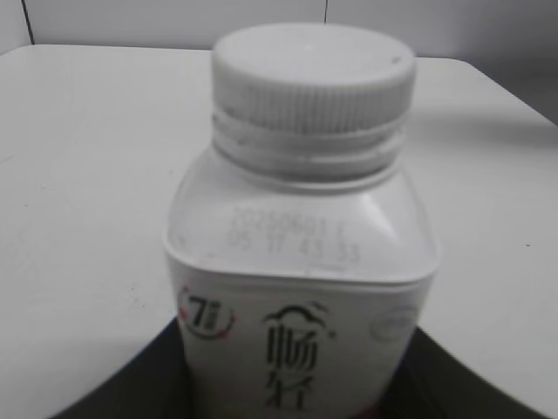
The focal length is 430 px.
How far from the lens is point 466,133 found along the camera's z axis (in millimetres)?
363

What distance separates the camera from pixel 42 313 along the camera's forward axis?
18.5 centimetres

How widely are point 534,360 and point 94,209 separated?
233 mm

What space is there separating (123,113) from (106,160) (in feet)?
0.283

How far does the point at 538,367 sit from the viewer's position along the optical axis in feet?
0.551

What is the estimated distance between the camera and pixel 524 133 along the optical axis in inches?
14.50

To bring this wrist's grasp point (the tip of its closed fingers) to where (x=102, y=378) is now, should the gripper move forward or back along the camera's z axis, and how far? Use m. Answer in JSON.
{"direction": "forward", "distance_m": 0.039}

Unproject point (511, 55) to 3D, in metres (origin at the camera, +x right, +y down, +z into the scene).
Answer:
(0.295, -0.177, 0.550)

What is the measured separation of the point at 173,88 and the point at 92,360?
324mm

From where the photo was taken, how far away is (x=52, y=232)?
23.4cm

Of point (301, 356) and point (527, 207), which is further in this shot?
point (527, 207)

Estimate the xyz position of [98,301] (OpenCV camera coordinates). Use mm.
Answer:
(-80, 47, 192)

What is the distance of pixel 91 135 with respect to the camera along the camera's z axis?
339 millimetres

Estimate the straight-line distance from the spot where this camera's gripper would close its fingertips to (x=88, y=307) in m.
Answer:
0.111

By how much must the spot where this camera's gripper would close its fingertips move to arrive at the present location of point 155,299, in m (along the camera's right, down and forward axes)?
(-0.058, 0.012, 0.074)

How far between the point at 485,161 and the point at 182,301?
0.302 metres

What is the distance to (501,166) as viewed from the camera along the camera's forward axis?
314 millimetres

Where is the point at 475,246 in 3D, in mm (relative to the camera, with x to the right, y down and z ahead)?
(106, 28, 234)

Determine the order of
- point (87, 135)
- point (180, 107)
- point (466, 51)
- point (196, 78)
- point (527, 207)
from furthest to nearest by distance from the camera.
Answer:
point (466, 51) → point (196, 78) → point (180, 107) → point (87, 135) → point (527, 207)

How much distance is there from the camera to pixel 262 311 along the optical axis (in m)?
0.074

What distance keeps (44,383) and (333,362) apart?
128 mm

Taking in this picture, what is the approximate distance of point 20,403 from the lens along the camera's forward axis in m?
0.148

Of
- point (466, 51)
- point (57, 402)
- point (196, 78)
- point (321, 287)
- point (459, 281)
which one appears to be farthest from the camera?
point (466, 51)

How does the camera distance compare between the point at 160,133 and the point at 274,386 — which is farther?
the point at 160,133

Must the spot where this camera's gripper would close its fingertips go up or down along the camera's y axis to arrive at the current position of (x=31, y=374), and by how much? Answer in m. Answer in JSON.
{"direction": "down", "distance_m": 0.031}

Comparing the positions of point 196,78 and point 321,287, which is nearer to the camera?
point 321,287

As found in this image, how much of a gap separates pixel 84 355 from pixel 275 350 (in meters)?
0.123
